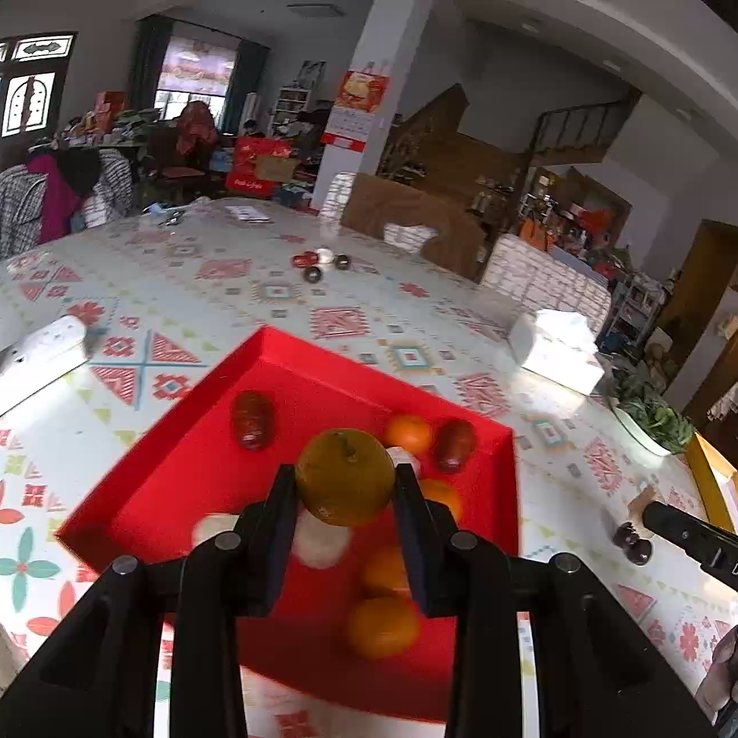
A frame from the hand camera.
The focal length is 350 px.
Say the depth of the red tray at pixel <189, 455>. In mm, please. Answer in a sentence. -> From the lens, the red tray at pixel <189, 455> is about 213 millimeters away.
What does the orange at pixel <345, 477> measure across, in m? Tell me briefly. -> Edge to edge, the orange at pixel <345, 477> spans 0.032 meters.
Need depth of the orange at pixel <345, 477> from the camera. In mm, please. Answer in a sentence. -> The estimated depth of the orange at pixel <345, 477> from the camera is 103 millimeters.
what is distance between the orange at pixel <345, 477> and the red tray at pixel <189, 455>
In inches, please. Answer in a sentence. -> The distance of the orange at pixel <345, 477> from the red tray at pixel <189, 455> is about 6.0 inches.
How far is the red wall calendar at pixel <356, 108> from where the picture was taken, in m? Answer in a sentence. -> The distance between the lens and the red wall calendar at pixel <356, 108> is 1.996 meters.
